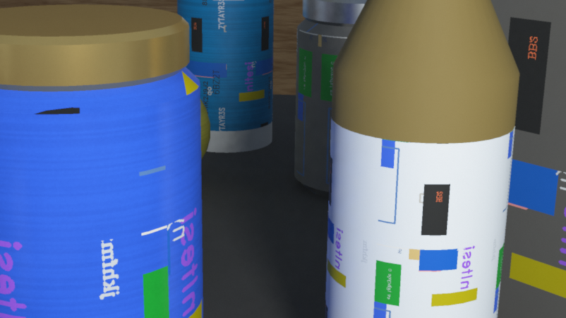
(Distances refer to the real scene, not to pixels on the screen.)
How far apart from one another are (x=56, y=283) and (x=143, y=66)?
0.066 metres

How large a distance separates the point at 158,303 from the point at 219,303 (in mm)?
122

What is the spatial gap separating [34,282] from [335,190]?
9.7 cm

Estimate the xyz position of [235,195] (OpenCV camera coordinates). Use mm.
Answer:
(-28, 22, 521)

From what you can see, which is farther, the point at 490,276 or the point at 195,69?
the point at 195,69

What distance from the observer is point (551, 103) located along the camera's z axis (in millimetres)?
335

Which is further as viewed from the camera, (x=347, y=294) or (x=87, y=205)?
(x=347, y=294)

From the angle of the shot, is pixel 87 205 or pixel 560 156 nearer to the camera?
pixel 87 205

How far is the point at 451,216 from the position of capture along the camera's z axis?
0.876 ft

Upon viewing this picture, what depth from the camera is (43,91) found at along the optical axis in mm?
239

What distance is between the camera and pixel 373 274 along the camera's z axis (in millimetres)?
277

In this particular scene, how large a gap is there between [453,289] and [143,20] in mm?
125

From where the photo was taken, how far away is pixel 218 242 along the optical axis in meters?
0.452

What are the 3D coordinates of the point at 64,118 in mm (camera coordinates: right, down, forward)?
(-58, -11, 237)

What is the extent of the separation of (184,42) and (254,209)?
0.244 m

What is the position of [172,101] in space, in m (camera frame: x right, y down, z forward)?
(-0.032, -0.016, 0.254)

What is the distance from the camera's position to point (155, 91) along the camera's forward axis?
251mm

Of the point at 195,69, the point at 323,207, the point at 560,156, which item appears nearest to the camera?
the point at 560,156

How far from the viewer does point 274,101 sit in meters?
0.755

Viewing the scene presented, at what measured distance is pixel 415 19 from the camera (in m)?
0.259

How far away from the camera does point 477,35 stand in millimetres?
260

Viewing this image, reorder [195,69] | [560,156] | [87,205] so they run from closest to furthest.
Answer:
[87,205]
[560,156]
[195,69]

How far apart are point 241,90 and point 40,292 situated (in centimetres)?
35.7
